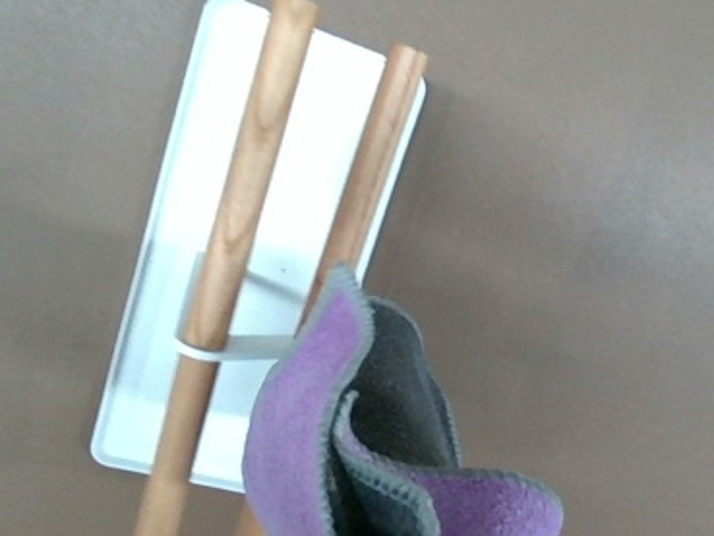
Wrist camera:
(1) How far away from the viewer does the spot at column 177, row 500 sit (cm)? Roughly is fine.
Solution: Approximately 28 centimetres.
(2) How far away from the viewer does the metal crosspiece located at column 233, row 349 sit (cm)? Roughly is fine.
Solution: Approximately 27 centimetres.
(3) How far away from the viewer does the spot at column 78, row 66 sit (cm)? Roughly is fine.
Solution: Approximately 37 centimetres.
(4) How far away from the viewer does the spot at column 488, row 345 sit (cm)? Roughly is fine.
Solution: Approximately 42 centimetres.
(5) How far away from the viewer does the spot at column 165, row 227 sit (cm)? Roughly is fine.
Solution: Approximately 38 centimetres.
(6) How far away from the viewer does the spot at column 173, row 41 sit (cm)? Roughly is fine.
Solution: Approximately 37 centimetres.
